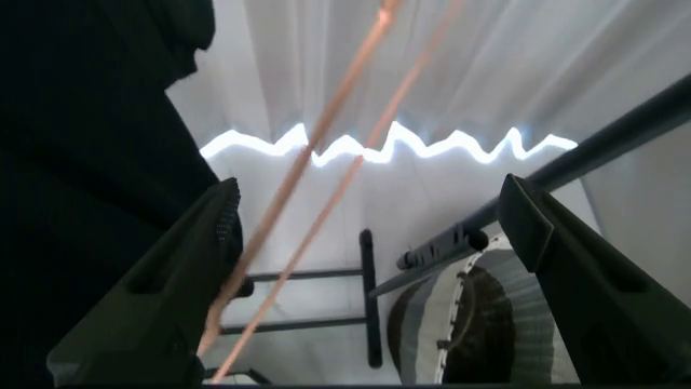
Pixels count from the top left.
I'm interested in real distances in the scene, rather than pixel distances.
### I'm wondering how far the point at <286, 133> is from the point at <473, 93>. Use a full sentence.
Going straight from the point at <473, 93> to the point at <286, 133> covers 615 millimetres.

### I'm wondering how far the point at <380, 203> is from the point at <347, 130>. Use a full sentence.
Going straight from the point at <347, 130> to the point at <380, 203> covers 272 millimetres.

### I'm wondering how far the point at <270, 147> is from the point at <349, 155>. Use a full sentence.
Going straight from the point at <349, 155> to the point at <270, 147> covers 272 millimetres.

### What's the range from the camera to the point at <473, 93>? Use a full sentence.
Looking through the camera, the point at <473, 93> is about 1029 millimetres away.

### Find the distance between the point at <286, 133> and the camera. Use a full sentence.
The camera is separated from the point at <286, 133> by 1211 millimetres.

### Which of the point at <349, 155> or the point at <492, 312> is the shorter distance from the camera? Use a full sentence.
Checking the point at <349, 155> against the point at <492, 312>, the one with less depth is the point at <492, 312>.

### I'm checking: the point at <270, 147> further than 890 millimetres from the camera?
Yep.

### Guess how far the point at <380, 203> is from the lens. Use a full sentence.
The distance from the camera to the point at <380, 203> is 1184 millimetres.

